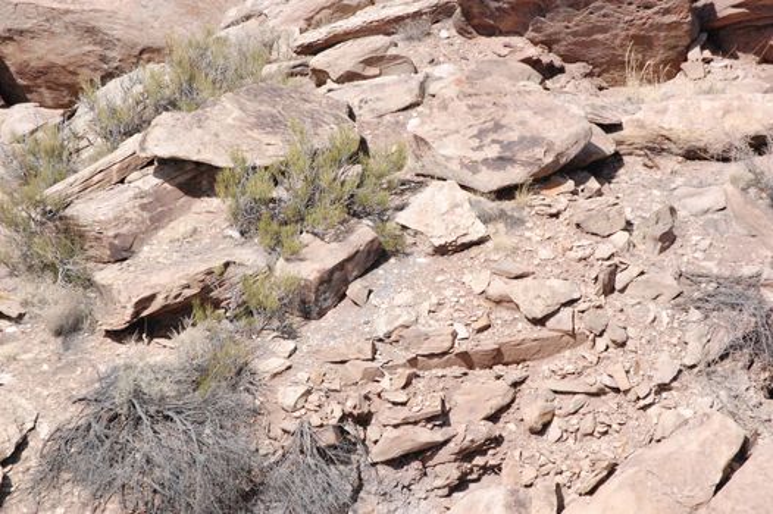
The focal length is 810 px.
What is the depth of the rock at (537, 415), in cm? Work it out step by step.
Opposite edges: (537, 392), (537, 433)
Physical size ~ 24.2 cm
Apparent size = 433 - 392 = 41 px
Distance from the camera = focal length * physical size / apparent size = 810 * 24.2 / 41 = 478.1 cm
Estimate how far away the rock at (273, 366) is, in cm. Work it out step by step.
Opposite edges: (256, 373), (288, 358)
Physical size ~ 20.9 cm
Apparent size = sqrt((288 - 256)**2 + (373 - 358)**2) = 35 px
Distance from the camera = focal length * physical size / apparent size = 810 * 20.9 / 35 = 483.7 cm
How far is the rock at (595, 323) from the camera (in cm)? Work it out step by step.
Opposite edges: (581, 320), (609, 320)
Physical size ~ 17.4 cm
Apparent size = 609 - 581 = 28 px
Distance from the camera = focal length * physical size / apparent size = 810 * 17.4 / 28 = 503.4 cm
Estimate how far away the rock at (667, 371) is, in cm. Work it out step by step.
Opposite edges: (665, 353), (665, 384)
Physical size ~ 18.6 cm
Apparent size = 384 - 353 = 31 px
Distance from the camera = focal length * physical size / apparent size = 810 * 18.6 / 31 = 486.0 cm
